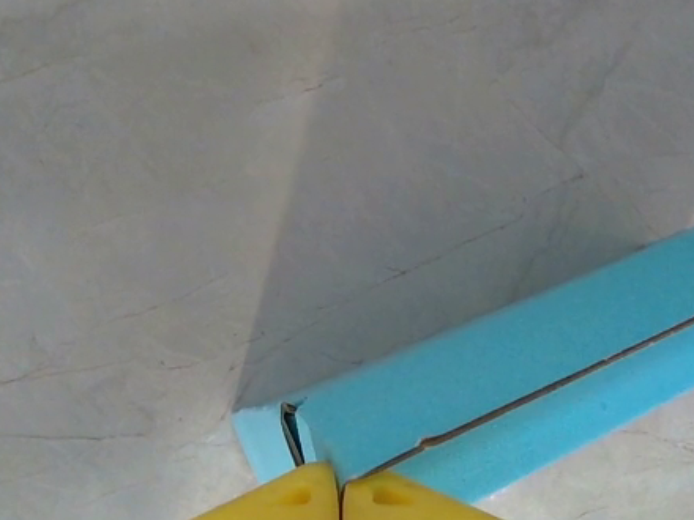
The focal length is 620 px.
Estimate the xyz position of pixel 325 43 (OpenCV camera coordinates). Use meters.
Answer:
(-0.008, -0.084, 0.241)

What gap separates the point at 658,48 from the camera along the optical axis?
29.3cm

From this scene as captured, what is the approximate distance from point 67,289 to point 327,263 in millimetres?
93

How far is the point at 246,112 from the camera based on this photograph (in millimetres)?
231

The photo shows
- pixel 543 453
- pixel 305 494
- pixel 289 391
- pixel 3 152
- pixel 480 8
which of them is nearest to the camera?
pixel 305 494

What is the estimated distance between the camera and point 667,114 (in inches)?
11.56

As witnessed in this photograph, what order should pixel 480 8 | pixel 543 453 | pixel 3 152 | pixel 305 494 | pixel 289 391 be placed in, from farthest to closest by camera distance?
pixel 480 8
pixel 289 391
pixel 3 152
pixel 543 453
pixel 305 494

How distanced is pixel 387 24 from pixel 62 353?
175 millimetres

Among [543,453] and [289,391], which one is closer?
[543,453]

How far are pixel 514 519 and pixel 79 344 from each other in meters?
0.190

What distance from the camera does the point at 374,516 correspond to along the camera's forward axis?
73 mm

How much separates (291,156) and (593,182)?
139mm

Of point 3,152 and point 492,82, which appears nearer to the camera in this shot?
point 3,152

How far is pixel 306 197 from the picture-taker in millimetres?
237

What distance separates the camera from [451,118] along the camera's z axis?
0.258m

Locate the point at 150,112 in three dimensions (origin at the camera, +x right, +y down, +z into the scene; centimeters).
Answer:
(-7.0, -5.3, 22.0)

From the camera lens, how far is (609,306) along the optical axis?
0.117 metres

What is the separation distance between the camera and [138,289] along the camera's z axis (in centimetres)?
21.7

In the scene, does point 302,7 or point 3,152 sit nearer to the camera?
point 3,152

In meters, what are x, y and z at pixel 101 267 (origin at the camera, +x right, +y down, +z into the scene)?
(-0.085, 0.002, 0.213)

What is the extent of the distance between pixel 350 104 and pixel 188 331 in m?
0.107

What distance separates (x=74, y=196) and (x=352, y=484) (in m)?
0.168

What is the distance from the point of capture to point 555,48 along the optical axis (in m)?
0.275
